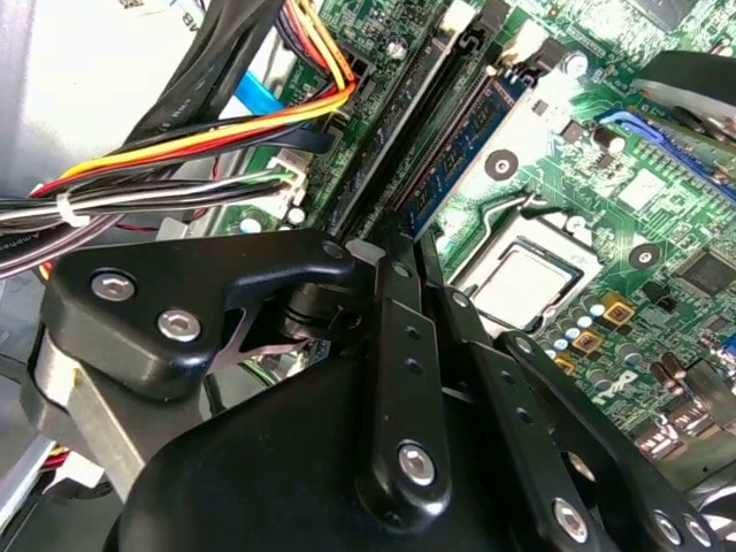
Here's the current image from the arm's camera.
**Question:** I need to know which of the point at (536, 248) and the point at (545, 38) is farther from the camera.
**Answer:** The point at (536, 248)

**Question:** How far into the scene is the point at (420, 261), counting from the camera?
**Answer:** 14.8 cm

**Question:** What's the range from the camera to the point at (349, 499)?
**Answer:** 6.3 cm

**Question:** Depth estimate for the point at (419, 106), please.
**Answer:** 14.8 cm

